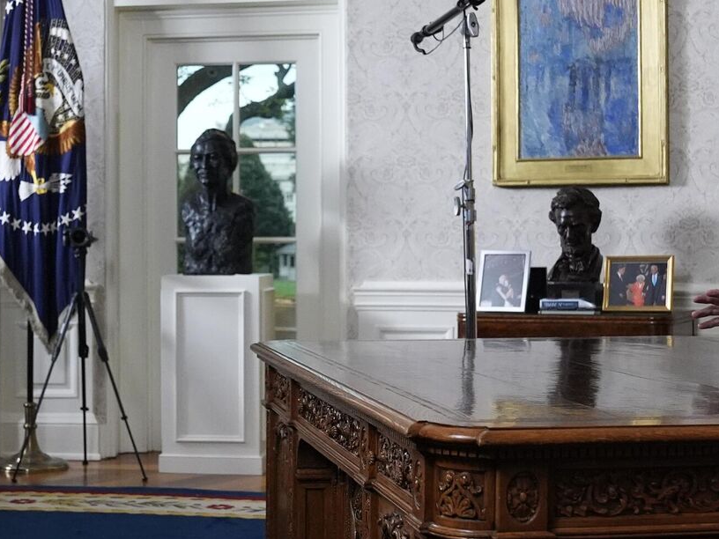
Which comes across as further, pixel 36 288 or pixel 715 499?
pixel 36 288

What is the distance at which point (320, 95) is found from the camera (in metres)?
5.68

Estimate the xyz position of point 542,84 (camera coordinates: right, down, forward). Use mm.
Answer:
(764, -770, 5191)

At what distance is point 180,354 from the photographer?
5173mm

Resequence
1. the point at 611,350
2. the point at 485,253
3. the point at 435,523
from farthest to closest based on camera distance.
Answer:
the point at 485,253 > the point at 611,350 > the point at 435,523

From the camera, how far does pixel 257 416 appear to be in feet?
17.0

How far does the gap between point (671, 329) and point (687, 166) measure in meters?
0.81

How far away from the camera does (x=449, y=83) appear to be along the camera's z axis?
17.3 feet

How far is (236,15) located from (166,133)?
62 cm

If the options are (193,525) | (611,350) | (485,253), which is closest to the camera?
(611,350)

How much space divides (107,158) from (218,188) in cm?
60

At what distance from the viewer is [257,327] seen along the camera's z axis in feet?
16.8

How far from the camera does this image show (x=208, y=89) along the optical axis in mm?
5763

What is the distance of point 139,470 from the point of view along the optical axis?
17.2 ft

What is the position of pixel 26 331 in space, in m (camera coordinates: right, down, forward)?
(-1.43, 0.27, 5.40)

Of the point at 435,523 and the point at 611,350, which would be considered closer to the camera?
the point at 435,523

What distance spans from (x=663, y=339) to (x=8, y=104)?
11.2 feet

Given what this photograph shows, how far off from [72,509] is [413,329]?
1.66 m

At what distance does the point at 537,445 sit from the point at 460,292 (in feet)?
13.2

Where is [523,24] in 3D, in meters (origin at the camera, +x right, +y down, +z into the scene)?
(0.69, -1.03, 5.21)

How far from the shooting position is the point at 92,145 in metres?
5.47

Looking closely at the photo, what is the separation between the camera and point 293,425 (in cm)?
242
